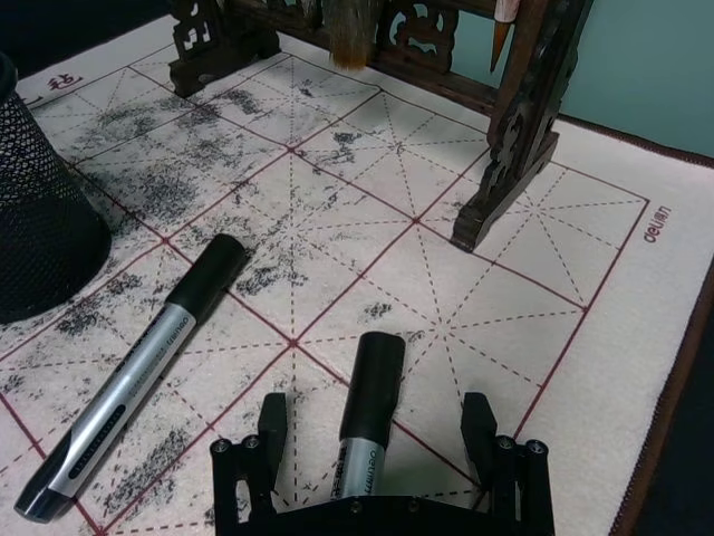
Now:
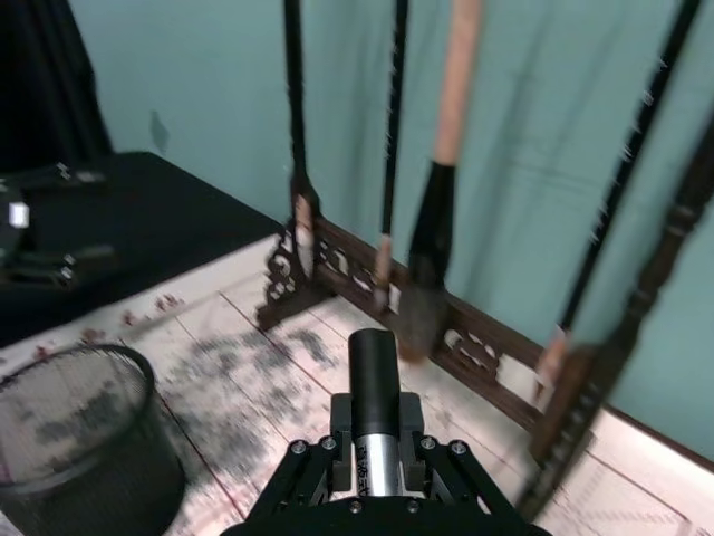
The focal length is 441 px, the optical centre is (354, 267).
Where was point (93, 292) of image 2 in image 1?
out of view
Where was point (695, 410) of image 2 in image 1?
[660, 111]
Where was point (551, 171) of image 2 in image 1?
out of view
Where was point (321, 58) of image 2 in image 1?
out of view
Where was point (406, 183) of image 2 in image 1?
out of view
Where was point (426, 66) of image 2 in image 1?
out of view
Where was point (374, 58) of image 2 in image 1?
out of view
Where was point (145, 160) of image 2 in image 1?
out of view
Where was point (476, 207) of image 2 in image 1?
out of view
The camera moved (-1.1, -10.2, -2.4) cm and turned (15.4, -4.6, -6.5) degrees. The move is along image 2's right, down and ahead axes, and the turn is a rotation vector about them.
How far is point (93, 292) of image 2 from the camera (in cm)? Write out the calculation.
Match in image 1: out of view, so can't triangulate
Estimated depth ≈ 41.1 cm
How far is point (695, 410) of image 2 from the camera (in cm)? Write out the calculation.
Match in image 1: (660, 111)
Lens distortion: small
Without the rotation = (660, 111) rotated by (-15.4, 4.6, 6.5) degrees = (709, 267)
Disparity in y = 267 - 410 = -143 px
Pixels from centre = 267 - 267 = 0 px
Depth = (focal length * move down - pixels from centre * move ahead) / disparity = (441 * (-10.2) - 0 * (-2.4)) / (-143) = (-4498.2 - 0) / (-143) = -4498.2 / (-143) = 31.5 cm
